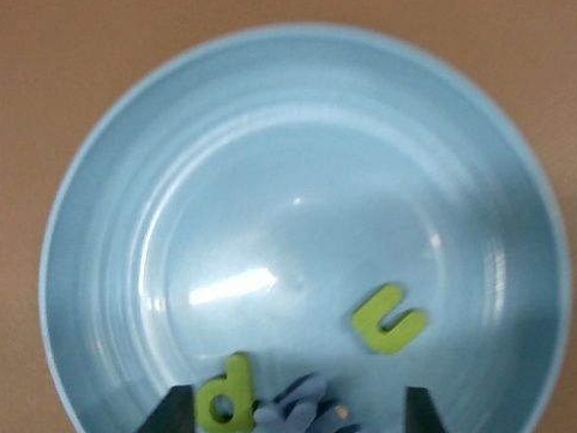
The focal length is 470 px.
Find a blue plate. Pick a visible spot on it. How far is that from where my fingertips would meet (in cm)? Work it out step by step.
Where the fingertips would meet: at (298, 422), depth ≈ 16.4 cm
Blue plate: at (290, 169), depth ≈ 19.8 cm
Ahead = object depth - fingertip depth = 19.8 - 16.4 = 3.4 cm
Right of the fingertips ≈ -0.5 cm
Down from the fingertips ≈ -9.5 cm
Total distance = √(ahead² + right² + down²) = √(3.4² + (-0.5)² + (-9.5)²) = 10.1 cm
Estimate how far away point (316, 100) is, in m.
0.193
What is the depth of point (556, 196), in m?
0.198
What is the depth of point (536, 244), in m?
0.175
